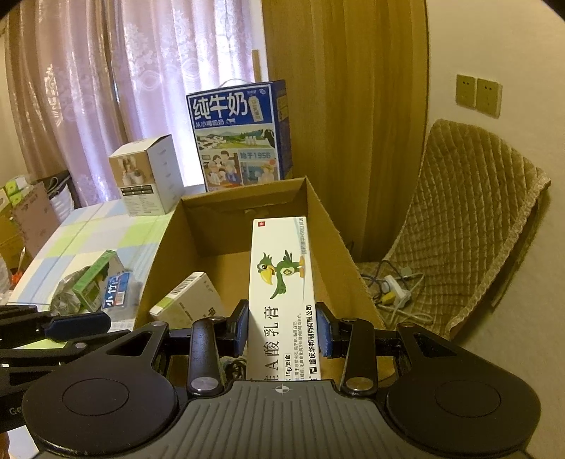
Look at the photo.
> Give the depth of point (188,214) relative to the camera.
42.3 centimetres
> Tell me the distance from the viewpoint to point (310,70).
60.2 centimetres
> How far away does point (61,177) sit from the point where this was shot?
124.3 centimetres
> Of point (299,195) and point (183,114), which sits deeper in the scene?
point (183,114)
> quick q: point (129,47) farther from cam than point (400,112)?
yes
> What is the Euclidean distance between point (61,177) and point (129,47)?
92.3 centimetres
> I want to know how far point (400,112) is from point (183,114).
119.6 centimetres
